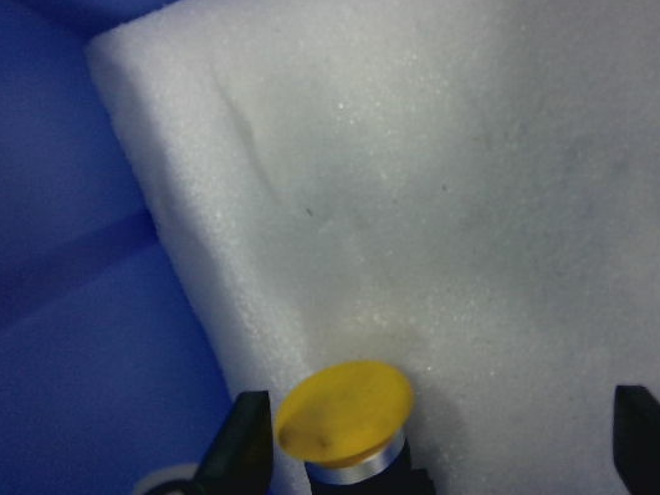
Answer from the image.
Question: left or right to line up w/ the yellow button?
Answer: Left.

Question: can u tell if the blue bin at (x=110, y=394) is left or right of gripper
Answer: Left.

